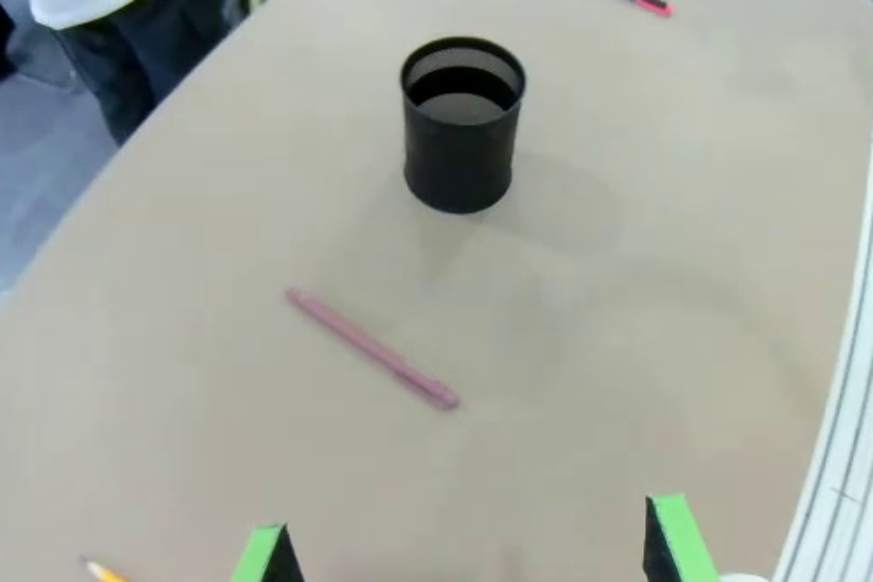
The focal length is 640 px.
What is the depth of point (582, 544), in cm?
38.1
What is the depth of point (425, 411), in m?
0.410
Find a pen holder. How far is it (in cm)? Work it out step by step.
Location: (464, 85)
Endpoints: (406, 125), (515, 125)
Span in pixels = 515 - 406 = 109 px
Real span ≈ 7.1 cm
Depth = focal length × real span / span in pixels = 640 × 7.1 / 109 = 41.7 cm
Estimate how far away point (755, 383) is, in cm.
42.4
